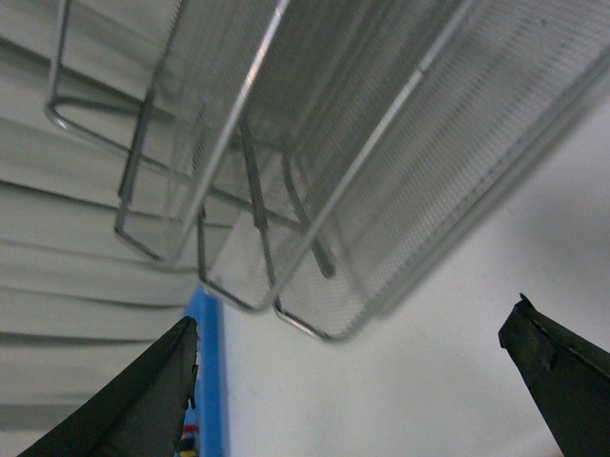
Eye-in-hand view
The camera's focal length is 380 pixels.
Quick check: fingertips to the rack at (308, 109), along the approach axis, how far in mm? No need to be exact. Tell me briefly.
432 mm from the fingertips.

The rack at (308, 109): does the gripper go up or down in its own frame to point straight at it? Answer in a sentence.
Move down.

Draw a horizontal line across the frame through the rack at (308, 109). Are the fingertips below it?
Yes.

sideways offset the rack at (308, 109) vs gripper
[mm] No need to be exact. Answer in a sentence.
I'd say 6 mm left.

